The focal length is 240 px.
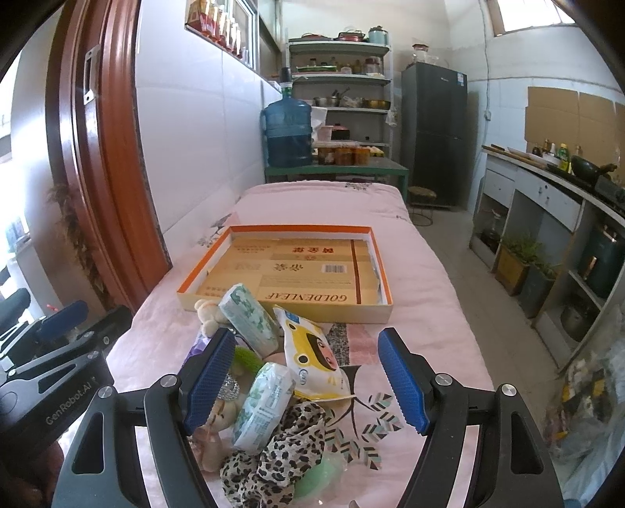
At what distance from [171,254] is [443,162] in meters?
2.396

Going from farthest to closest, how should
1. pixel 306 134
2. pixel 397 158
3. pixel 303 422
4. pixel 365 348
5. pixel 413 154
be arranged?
pixel 397 158 > pixel 413 154 > pixel 306 134 > pixel 365 348 > pixel 303 422

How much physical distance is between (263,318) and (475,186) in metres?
2.605

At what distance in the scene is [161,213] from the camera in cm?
40.4

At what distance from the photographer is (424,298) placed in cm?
33.6

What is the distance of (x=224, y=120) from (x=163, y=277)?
0.565 metres

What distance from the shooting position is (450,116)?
1.650 meters

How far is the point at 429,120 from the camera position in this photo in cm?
171.2

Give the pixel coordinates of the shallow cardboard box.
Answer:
[285, 309]

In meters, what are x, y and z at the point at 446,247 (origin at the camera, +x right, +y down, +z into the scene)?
(1.006, -0.152, 1.552)

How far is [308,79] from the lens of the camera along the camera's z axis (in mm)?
1817

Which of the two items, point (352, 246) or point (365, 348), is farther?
point (352, 246)

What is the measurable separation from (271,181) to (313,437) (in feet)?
4.407

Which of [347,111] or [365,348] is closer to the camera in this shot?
[365,348]

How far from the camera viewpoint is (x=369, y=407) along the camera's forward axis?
0.207 m

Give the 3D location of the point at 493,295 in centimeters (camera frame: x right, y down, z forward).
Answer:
(105.4, 15.5, 107.4)

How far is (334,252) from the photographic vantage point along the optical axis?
1.474 ft

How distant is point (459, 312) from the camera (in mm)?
307
